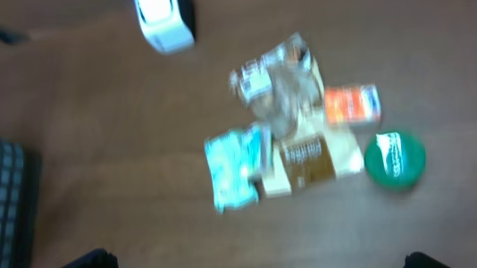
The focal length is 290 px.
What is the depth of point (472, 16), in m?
0.399
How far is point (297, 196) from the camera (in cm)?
44.4
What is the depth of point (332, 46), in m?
0.467
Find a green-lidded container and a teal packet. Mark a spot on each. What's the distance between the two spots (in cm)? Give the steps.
Green-lidded container: pixel (396, 154), depth ≈ 32.2 cm
Teal packet: pixel (237, 151), depth ≈ 46.0 cm
Gap in the image plane ≈ 19.1 cm
Depth gap = 46.0 − 32.2 = 13.8 cm
Distance = √(gap in the image plane² + depth gap²) = √(19.1² + 13.8²) = 23.6 cm
